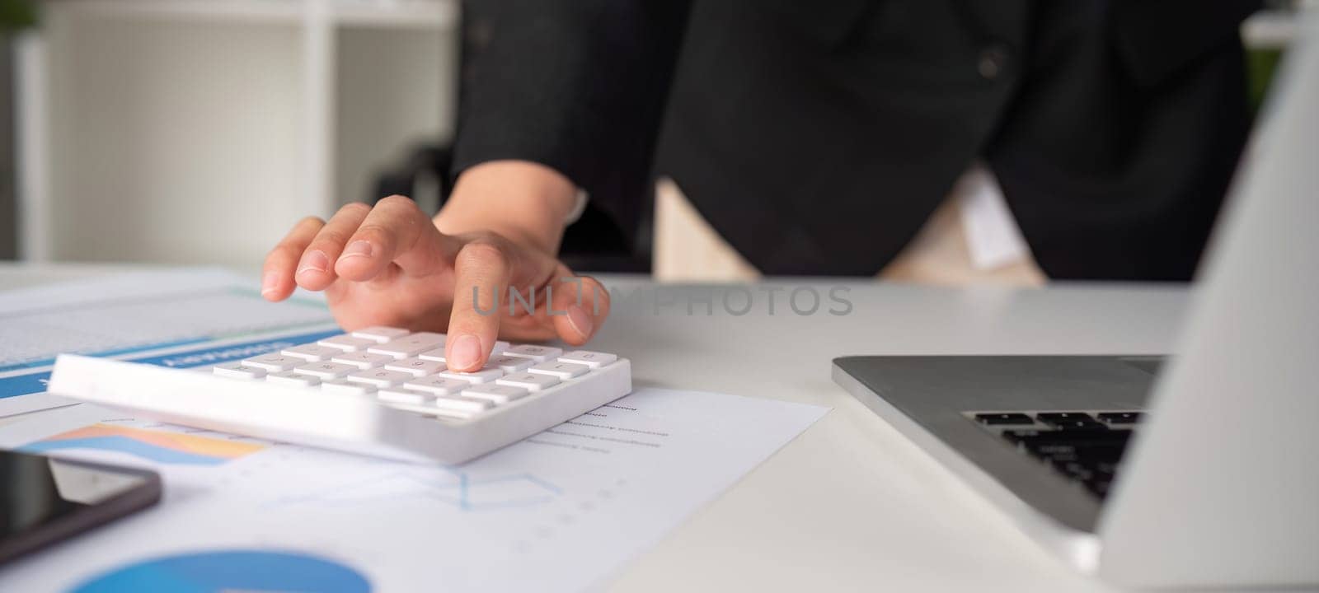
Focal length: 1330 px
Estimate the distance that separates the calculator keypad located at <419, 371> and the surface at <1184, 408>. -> 25.7 cm.
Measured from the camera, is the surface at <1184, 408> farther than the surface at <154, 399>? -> No.
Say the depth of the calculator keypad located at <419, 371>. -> 45.3 cm.
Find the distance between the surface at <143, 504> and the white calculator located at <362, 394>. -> 8.7 cm.
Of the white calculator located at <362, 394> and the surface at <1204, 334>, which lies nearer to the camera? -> The surface at <1204, 334>.
